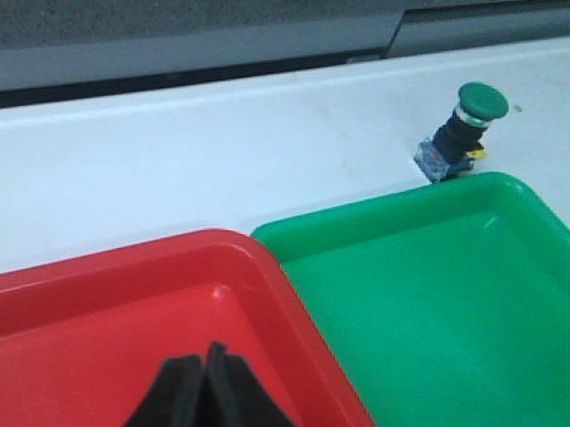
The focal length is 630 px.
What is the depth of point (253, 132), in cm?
51.6
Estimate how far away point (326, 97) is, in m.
0.559
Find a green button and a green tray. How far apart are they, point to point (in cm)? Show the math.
Green button: at (483, 101), depth ≈ 46.0 cm
Green tray: at (454, 299), depth ≈ 44.2 cm
Gap in the image plane ≈ 14.6 cm
Depth gap = 46.0 − 44.2 = 1.8 cm
Total distance = √(gap in the image plane² + depth gap²) = √(14.6² + 1.8²) = 14.7 cm
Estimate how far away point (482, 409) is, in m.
0.392
